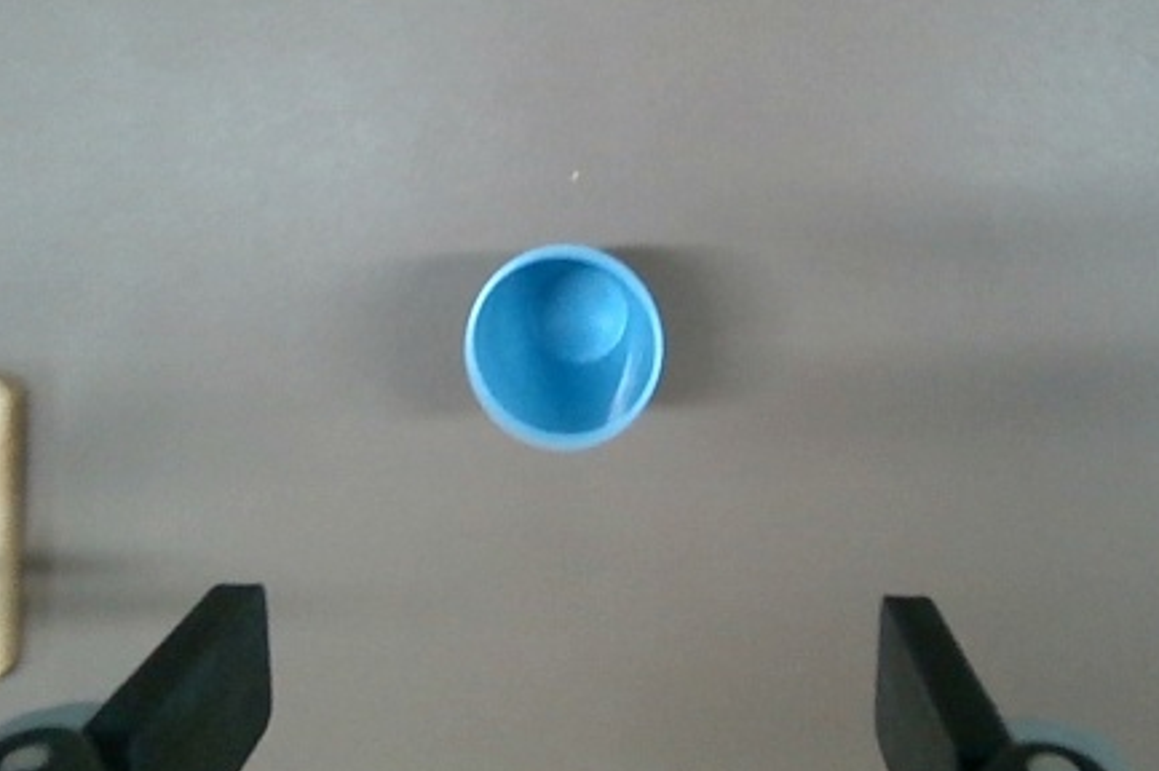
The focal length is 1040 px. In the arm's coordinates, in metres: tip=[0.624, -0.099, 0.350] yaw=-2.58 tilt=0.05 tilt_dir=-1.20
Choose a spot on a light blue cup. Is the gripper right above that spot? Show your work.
Light blue cup: pixel (563, 330)
Where the gripper would land: (614, 361)
Error right in the picture ≈ -0.024 m
Error up in the picture ≈ 0.014 m
Picture right, in the arm's axes = (cos(yaw), sin(yaw)) = (cos(-2.58), sin(-2.58)) = (-0.846, -0.533)
Picture up, in the arm's axes = (-sin(yaw), cos(yaw)) = (0.533, -0.846)
Move = error right * picture right + error up * picture up = -0.024 * (-0.846, -0.533) + 0.014 * (0.533, -0.846) = (0.028, 0.001) m
Goal = tip + move = (0.624, -0.099) + (0.028, 0.001) = (0.652, -0.098) m
Length of the move = sqrt(0.028^2 + 0.001^2) = 0.028 m
Lined up (within 0.02 m)? 0.028 >= 0.02, so no
